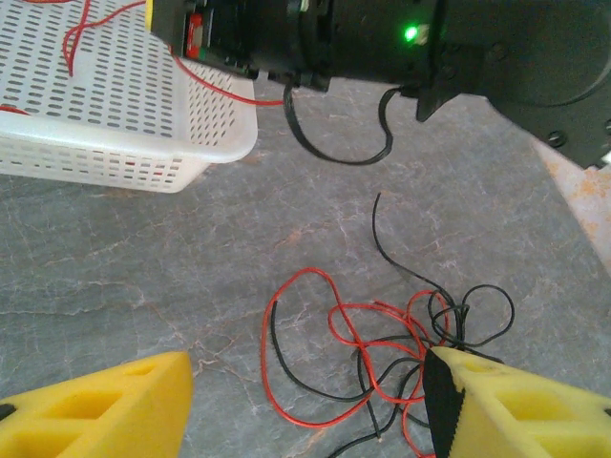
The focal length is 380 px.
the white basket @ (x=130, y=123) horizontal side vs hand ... Left
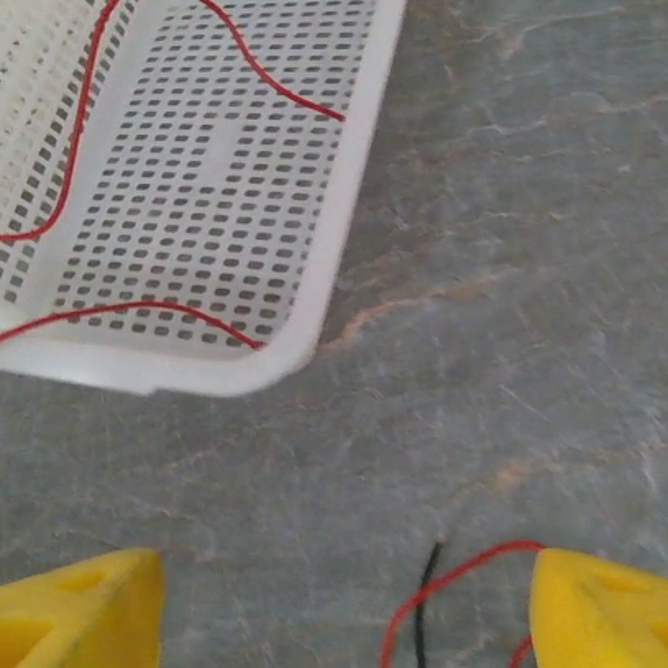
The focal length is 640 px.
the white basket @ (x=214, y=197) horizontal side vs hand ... Left
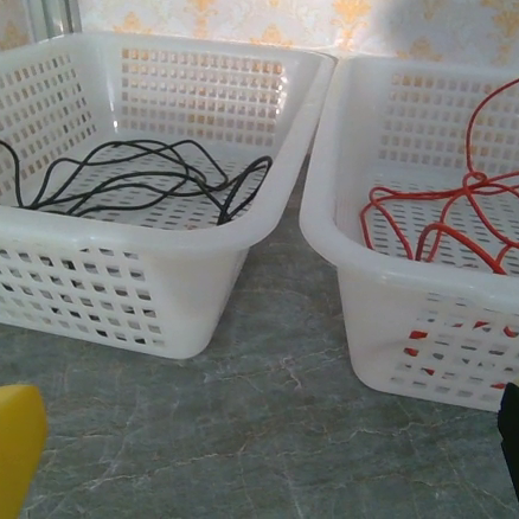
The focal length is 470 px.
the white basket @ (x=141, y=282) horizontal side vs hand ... Left
